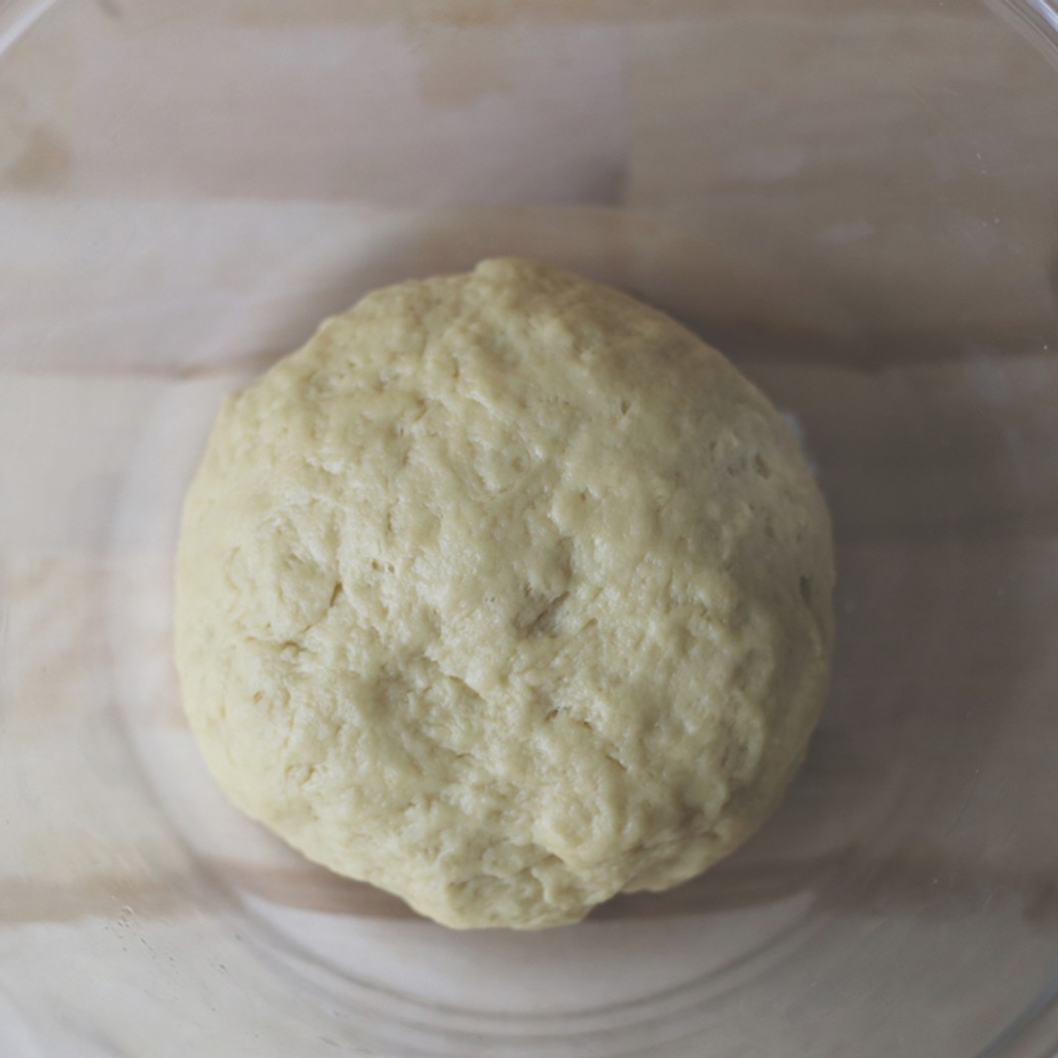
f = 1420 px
Report the depth value at the pale yellow dough. Measure in centimetres. Just the number. 25.0
Report the depth value at point (429, 489). Measure in centimetres. Just the number. 25.4
Quick one: depth of point (366, 380) in centimetres? Just the number. 26.6
Work out how far the pale yellow dough at (507, 596) is from point (366, 380). Measure in centimetres. Just the number. 5.1
